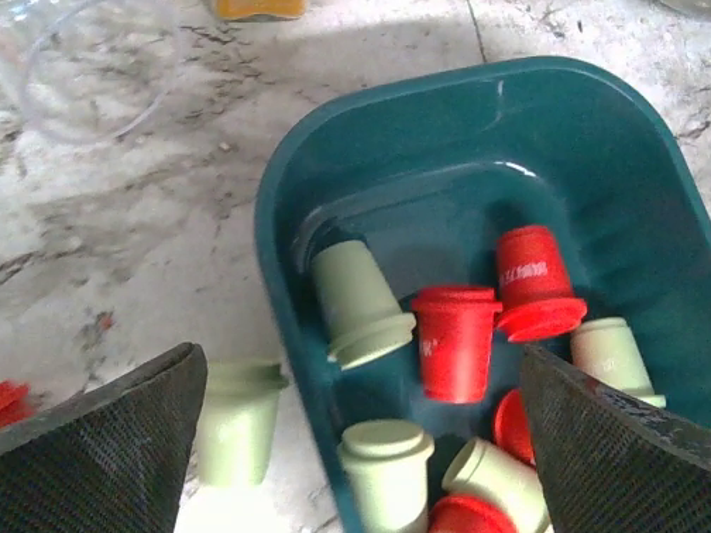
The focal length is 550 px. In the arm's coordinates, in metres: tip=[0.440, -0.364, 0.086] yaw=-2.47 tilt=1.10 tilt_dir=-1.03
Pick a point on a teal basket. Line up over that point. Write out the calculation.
Teal basket: at (421, 168)
Going straight down, the gripper lands at: (304, 371)
Error right in the image ≈ 0.050 m
Error up in the image ≈ 0.090 m
Image right, in the arm's axes = (cos(yaw), sin(yaw)) = (cos(-2.47), sin(-2.47)) = (-0.783, -0.622)
Image up, in the arm's axes = (-sin(yaw), cos(yaw)) = (0.622, -0.783)
Move = error right * image right + error up * image up = 0.050 * (-0.783, -0.622) + 0.090 * (0.622, -0.783) = (0.017, -0.102) m
Goal = tip + move = (0.440, -0.364) + (0.017, -0.102) = (0.457, -0.466) m
Length of the move = sqrt(0.017^2 + (-0.102)^2) = 0.103 m
Already lined up (within 0.02 m)? 0.103 >= 0.02, so no
